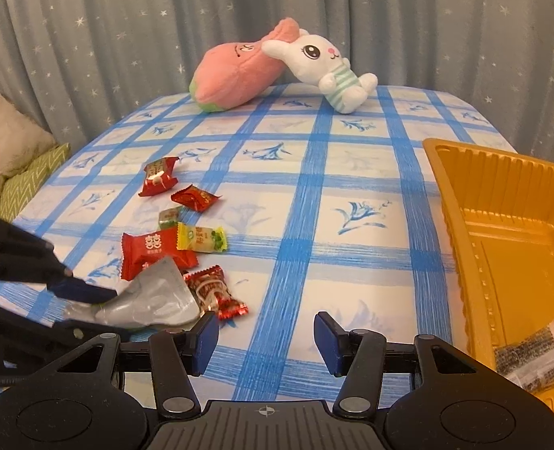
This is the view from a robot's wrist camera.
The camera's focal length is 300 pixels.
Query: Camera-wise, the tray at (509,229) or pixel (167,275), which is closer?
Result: Pixel (167,275).
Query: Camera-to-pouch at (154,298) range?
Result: 20.0 centimetres.
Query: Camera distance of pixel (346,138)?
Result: 40.6 centimetres.
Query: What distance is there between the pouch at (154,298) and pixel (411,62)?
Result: 73.4 centimetres.
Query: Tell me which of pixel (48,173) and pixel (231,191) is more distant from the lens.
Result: Pixel (48,173).
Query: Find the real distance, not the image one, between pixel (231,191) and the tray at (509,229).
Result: 30.8 centimetres.
